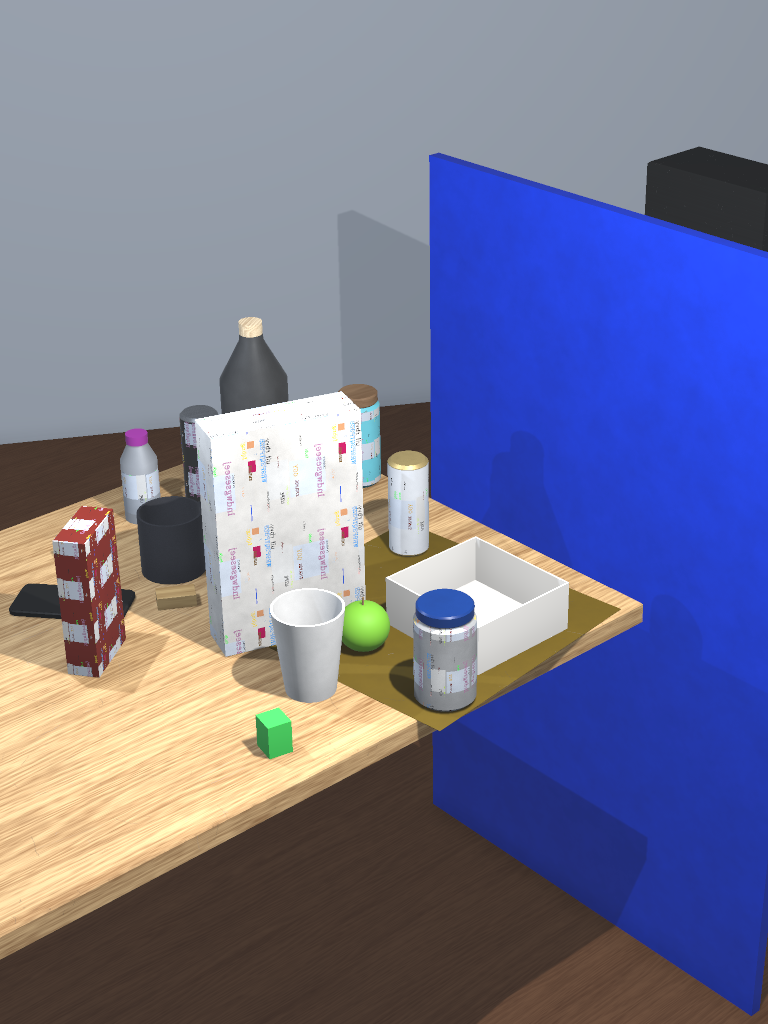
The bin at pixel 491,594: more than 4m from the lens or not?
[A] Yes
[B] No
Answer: B
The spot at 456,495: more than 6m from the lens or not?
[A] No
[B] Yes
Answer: A
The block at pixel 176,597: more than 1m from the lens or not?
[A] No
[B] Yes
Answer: B
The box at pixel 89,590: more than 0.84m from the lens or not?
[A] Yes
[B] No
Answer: A
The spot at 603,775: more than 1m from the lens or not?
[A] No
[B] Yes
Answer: B
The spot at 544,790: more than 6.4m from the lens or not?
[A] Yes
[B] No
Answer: B
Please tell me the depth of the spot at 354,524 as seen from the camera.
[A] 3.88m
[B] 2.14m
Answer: B
